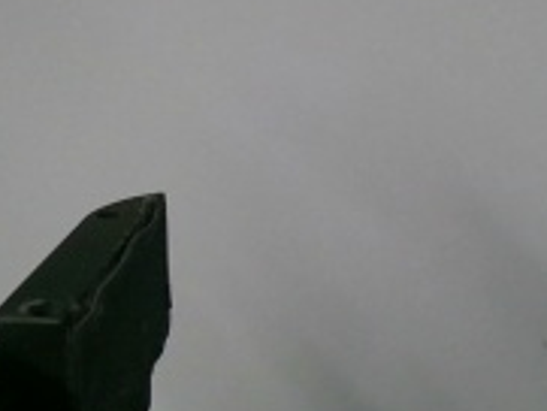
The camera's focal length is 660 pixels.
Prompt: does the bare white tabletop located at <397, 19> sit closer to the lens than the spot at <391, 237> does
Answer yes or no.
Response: no

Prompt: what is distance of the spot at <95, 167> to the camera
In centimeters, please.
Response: Estimated at 22.1 centimeters.

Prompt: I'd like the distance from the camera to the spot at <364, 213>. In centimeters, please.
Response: That's 19.4 centimeters.

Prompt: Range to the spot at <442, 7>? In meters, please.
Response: 0.236 meters or so.

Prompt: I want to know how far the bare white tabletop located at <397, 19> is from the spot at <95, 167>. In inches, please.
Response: approx 4.7 inches

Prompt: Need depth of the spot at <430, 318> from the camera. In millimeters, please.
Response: Maybe 173 millimeters.

